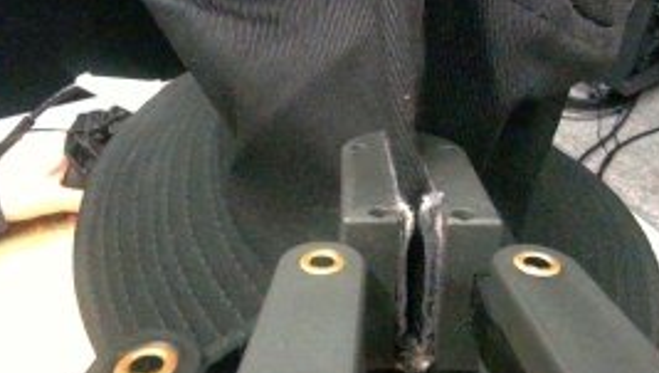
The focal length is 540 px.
Q1. Which is closest to the camera between the surface at (23, 95) and the surface at (48, 347)? Answer in a sentence.
A1. Between the surface at (23, 95) and the surface at (48, 347), the lens is nearest to the surface at (48, 347).

Q2. Figure out whether the surface at (586, 129) or the surface at (573, 285) is nearer the camera. Answer in a sentence.
A2. In the comparison between the surface at (573, 285) and the surface at (586, 129), the closer to the camera is the surface at (573, 285).

Q3. What's the distance from my viewpoint to the surface at (457, 260)? Answer in a sentence.
A3. The photo places the surface at (457, 260) at a depth of 7.9 centimeters.

Q4. From the camera, how far is the surface at (556, 322)? Answer in a sentence.
A4. The surface at (556, 322) has a depth from the camera of 6.2 centimeters.

